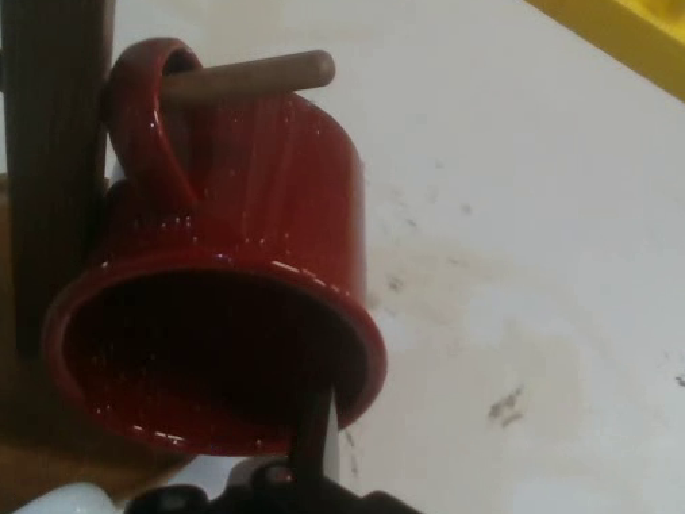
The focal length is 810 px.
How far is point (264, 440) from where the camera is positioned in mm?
275

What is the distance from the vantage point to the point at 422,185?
450 millimetres

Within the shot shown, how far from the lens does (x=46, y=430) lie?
0.295 metres

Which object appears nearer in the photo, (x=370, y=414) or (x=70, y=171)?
(x=70, y=171)

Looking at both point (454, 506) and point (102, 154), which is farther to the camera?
point (454, 506)

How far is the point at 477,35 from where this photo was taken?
1.819 ft

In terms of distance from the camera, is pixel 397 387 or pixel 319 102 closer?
pixel 397 387

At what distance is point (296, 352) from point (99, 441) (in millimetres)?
80

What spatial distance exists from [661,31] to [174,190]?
0.741 m

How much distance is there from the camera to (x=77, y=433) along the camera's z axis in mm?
298

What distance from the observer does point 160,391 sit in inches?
10.96

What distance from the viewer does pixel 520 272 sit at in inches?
17.00

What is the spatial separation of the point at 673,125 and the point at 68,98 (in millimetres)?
464

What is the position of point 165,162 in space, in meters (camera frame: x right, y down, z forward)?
(-0.046, -0.025, 0.215)

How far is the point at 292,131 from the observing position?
0.841ft

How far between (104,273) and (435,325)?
0.209 meters

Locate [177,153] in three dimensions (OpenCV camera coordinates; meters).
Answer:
(-0.044, -0.028, 0.222)
